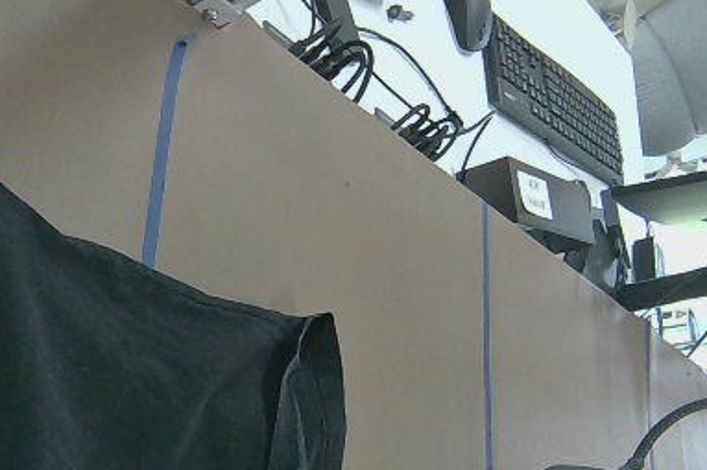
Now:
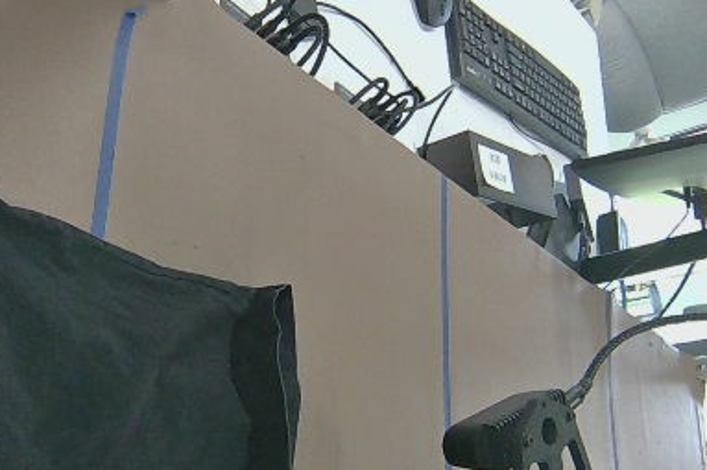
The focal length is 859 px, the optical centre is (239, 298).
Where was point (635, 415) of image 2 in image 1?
[674, 446]
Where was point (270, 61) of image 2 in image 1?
[316, 90]
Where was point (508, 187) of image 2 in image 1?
[546, 213]
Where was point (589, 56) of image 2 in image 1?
[625, 80]
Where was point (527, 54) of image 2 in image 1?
[563, 79]
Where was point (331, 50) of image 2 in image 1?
[374, 78]
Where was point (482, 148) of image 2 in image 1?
[521, 174]
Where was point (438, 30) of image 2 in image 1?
[475, 54]
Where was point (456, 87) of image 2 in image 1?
[495, 113]
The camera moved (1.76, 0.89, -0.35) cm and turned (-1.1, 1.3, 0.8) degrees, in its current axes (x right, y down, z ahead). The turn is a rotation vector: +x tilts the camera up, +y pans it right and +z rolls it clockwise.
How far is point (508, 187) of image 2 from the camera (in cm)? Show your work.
In image 1: (546, 213)
Lens distortion: small
Corrected for the turn = (546, 213) rotated by (1.1, -1.3, -0.8) degrees = (523, 193)
Shift in x = 523 - 508 = 15 px
Pixels from centre = 523 - 239 = 284 px
Depth = (focal length * move right - pixels from centre * move ahead) / shift = (859 * 1.76 - 284 * (-0.35)) / 15 = (1511.84 - (-99.4)) / 15 = 1611.24 / 15 = 107.4 cm
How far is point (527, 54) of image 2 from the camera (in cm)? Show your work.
In image 1: (563, 79)
Lens distortion: small
Corrected for the turn = (563, 79) rotated by (1.1, -1.3, -0.8) degrees = (539, 59)
Shift in x = 539 - 527 = 12 px
Pixels from centre = 539 - 239 = 300 px
Depth = (focal length * move right - pixels from centre * move ahead) / shift = (859 * 1.76 - 300 * (-0.35)) / 12 = (1511.84 - (-105)) / 12 = 1616.84 / 12 = 134.7 cm
